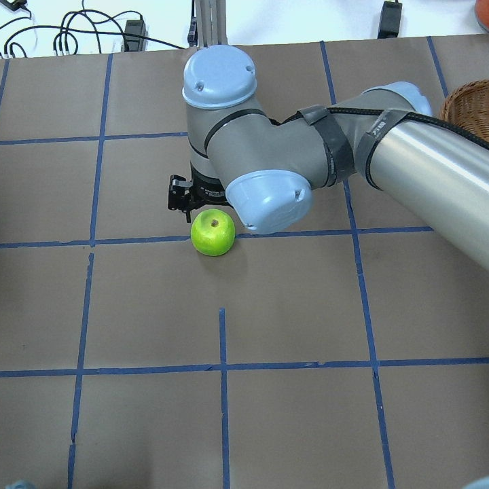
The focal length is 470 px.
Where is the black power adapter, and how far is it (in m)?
(137, 27), 1.197 m
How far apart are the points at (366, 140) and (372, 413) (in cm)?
48.1
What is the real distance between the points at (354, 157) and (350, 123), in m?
0.03
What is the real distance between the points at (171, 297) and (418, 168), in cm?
52.8
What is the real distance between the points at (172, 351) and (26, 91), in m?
0.68
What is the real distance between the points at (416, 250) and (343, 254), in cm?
13.0
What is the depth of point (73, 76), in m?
1.07
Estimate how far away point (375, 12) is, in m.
1.21
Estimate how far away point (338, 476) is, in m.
0.71
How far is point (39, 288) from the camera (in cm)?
86.3
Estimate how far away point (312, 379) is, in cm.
77.1
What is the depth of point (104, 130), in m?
1.00
